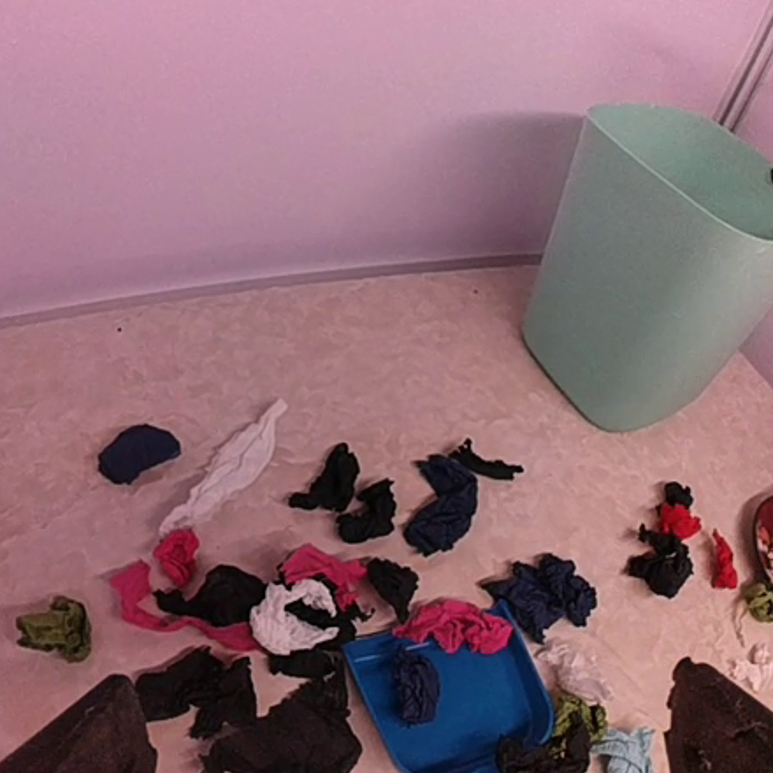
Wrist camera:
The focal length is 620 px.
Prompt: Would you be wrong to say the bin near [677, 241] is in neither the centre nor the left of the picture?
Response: no

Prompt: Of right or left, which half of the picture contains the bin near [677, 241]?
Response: right

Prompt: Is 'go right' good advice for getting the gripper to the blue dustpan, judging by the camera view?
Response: yes

